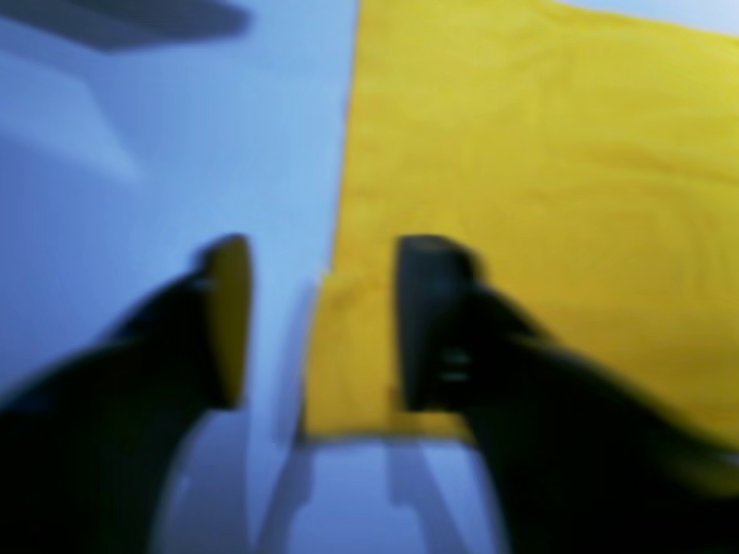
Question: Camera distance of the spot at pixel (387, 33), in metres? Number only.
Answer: 0.319

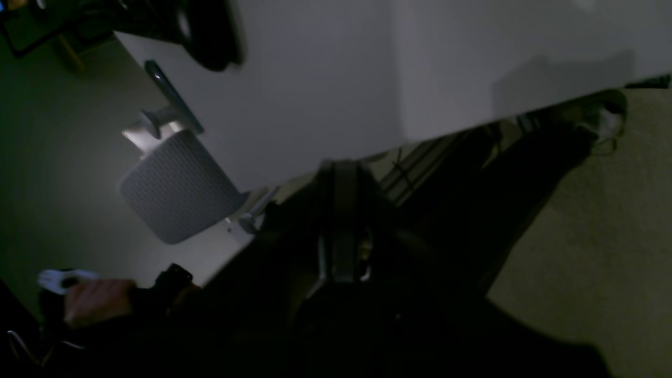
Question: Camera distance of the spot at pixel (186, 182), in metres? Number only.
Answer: 1.274

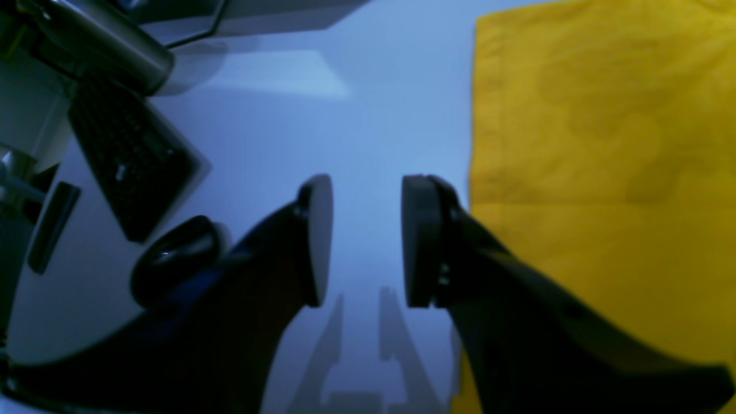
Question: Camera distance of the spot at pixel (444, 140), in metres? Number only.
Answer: 0.251

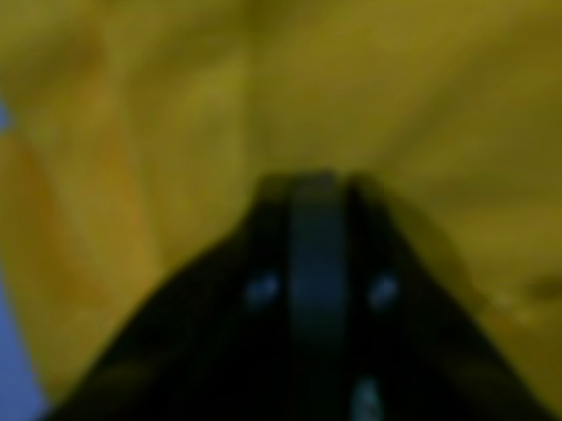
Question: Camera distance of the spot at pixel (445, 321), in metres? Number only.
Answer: 0.088

